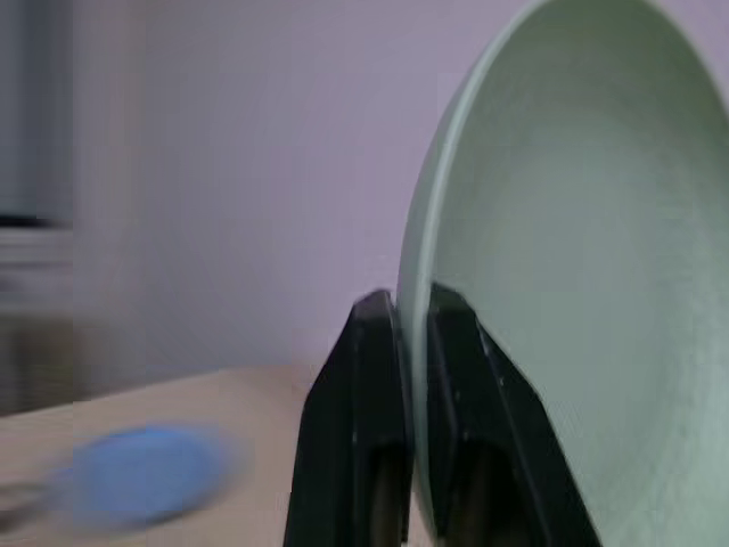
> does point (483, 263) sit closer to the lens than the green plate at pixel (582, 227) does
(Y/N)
Y
